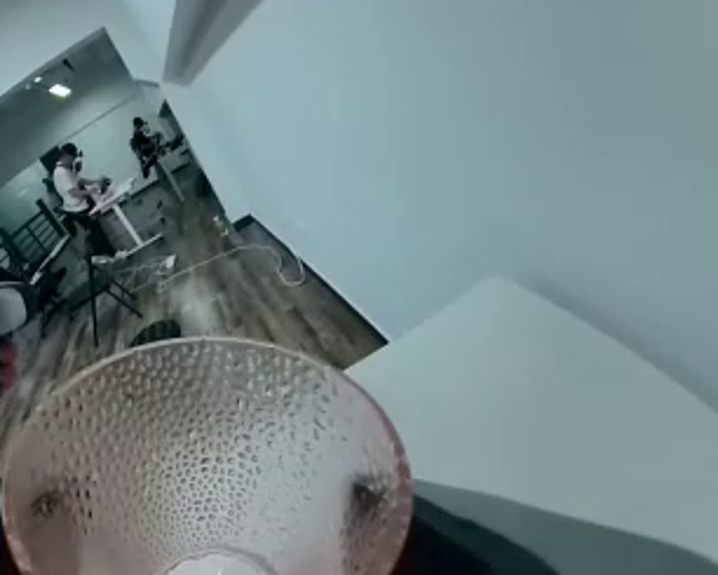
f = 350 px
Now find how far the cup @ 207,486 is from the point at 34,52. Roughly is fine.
3576 millimeters.
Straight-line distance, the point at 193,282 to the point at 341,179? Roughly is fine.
2031 millimeters.
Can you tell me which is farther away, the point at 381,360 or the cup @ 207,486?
The point at 381,360.
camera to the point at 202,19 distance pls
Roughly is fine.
1233 millimeters.
